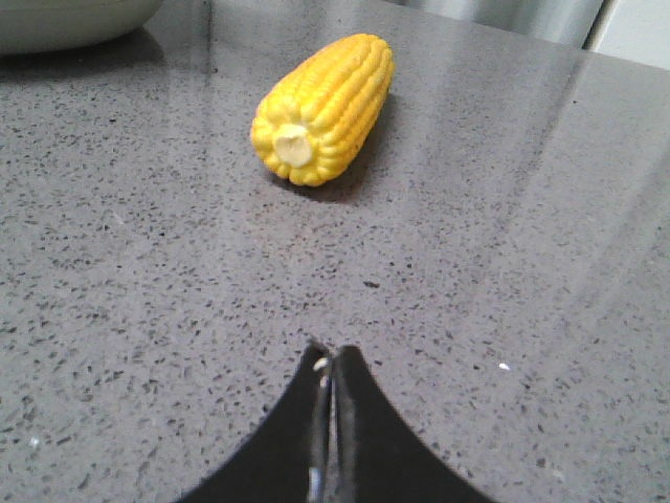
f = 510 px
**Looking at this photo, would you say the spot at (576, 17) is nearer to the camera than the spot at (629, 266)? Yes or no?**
no

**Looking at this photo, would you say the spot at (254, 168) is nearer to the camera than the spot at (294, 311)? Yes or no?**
no

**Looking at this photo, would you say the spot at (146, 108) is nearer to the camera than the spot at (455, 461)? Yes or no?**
no

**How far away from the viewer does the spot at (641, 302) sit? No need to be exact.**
approx. 9 inches

